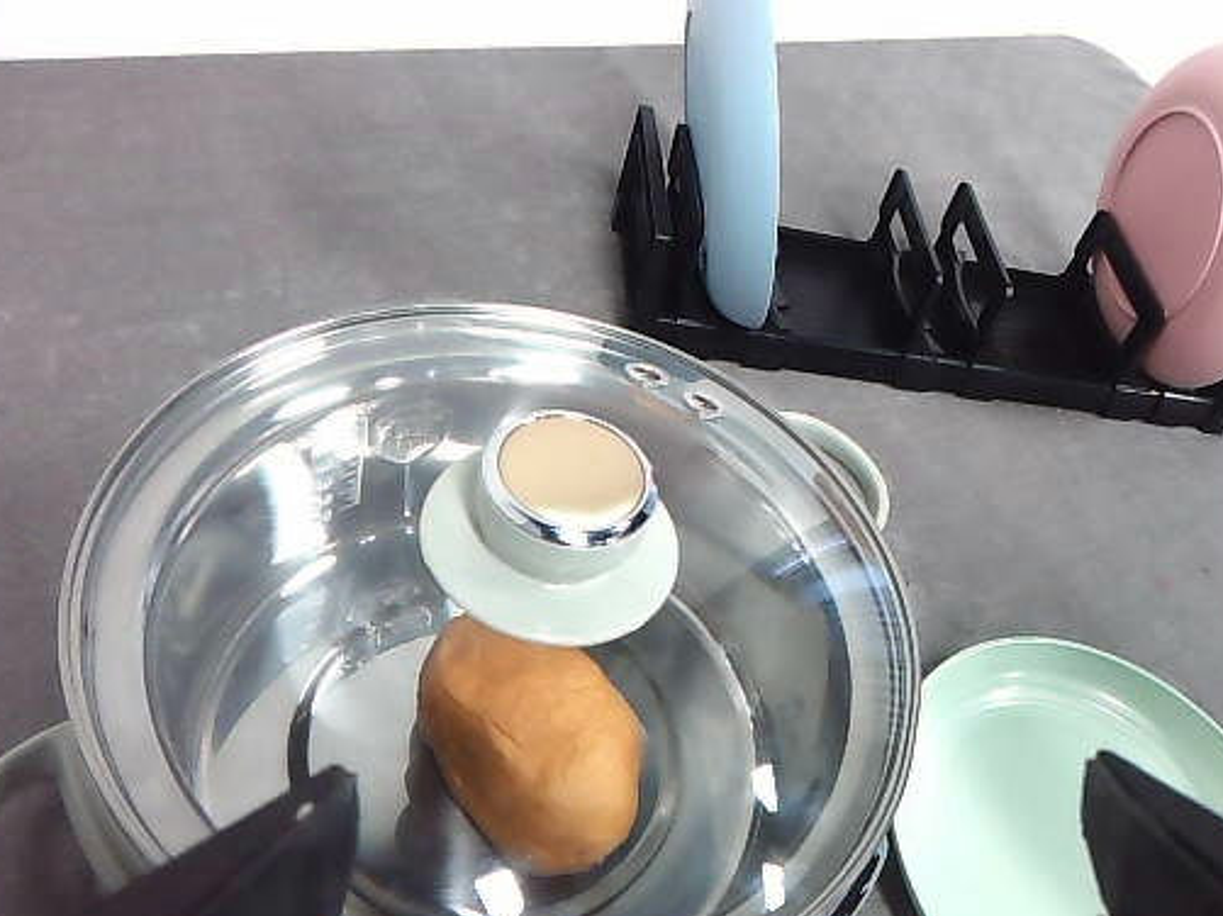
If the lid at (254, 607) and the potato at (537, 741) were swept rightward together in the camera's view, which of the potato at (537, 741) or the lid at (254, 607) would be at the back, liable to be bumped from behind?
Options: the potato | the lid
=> the lid
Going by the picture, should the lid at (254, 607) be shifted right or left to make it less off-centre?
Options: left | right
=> right
